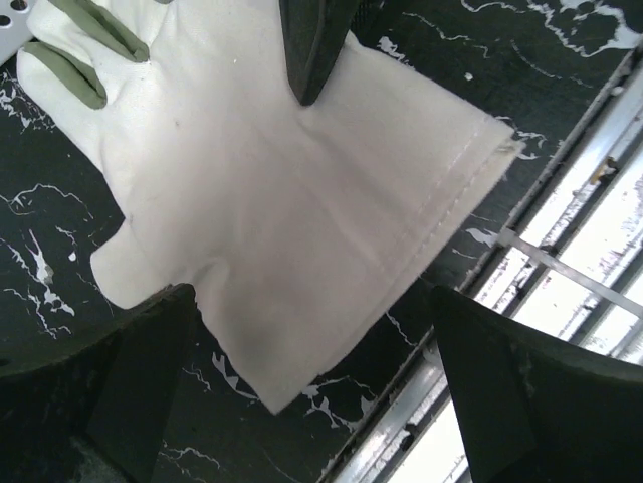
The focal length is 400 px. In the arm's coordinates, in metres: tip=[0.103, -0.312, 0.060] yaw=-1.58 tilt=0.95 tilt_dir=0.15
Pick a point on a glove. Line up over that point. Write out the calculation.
Glove: pixel (162, 120)
Going straight down, the gripper lands at: (336, 287)
Gap right in the picture ≈ -0.081 m
Gap up in the picture ≈ 0.082 m
Picture right, in the arm's axes = (cos(yaw), sin(yaw)) = (cos(-1.58), sin(-1.58)) = (-0.009, -1.000)
Picture up, in the arm's axes = (-sin(yaw), cos(yaw)) = (1.000, -0.009)
Move = gap right × picture right + gap up × picture up = -0.081 × (-0.009, -1.000) + 0.082 × (1.000, -0.009) = (0.083, 0.080) m
Goal = tip + move = (0.103, -0.312) + (0.083, 0.080) = (0.186, -0.232) m
Distance to move = √(0.083² + 0.080²) = 0.115 m
Lined up before the move (within 0.02 m)? 0.115 ≥ 0.02, so no
